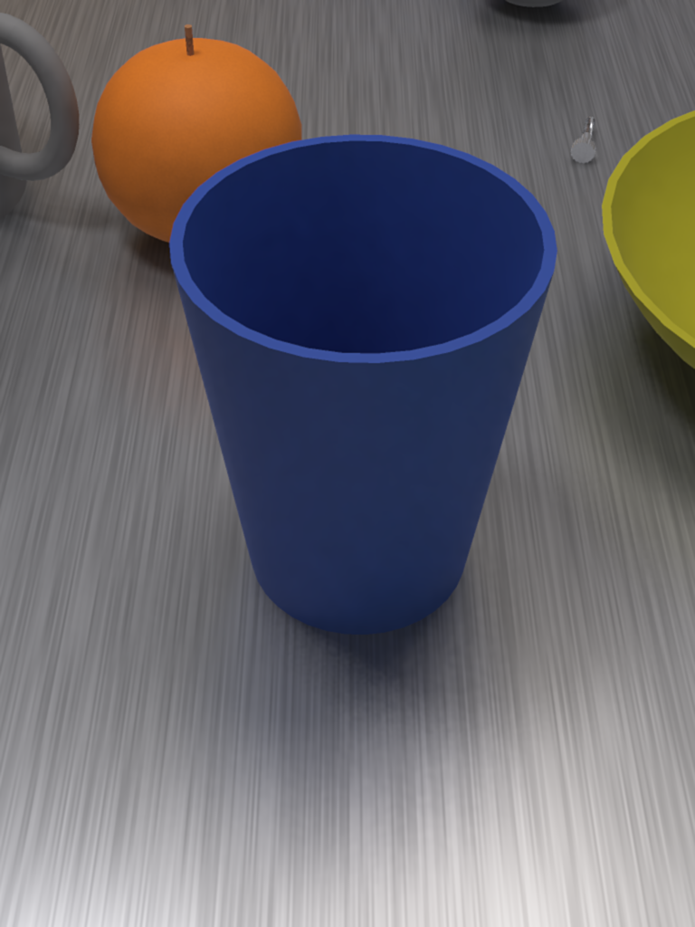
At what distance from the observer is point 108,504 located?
39.2cm

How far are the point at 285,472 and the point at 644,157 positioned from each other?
219mm

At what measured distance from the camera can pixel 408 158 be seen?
0.33 meters

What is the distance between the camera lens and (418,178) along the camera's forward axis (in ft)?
1.10

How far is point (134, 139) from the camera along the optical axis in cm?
43.8

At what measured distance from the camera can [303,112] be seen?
553mm

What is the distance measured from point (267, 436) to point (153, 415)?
12.8 cm

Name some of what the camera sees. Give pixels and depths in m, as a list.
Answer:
- bolt (585, 144): 0.520 m

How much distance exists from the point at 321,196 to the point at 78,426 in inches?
4.90

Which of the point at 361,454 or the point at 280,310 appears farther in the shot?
the point at 280,310

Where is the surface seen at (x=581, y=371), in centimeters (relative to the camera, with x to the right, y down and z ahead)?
(7.9, -3.1, 43.6)

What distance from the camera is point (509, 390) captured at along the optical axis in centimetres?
30.6

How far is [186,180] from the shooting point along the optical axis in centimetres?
43.9

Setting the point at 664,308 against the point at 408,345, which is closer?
the point at 408,345

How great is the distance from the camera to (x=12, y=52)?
58.9cm

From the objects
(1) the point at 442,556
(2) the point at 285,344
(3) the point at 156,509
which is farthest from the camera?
(3) the point at 156,509

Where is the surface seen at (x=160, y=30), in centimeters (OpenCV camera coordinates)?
(-8.7, -20.1, 60.5)

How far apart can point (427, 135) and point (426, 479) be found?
0.896 ft
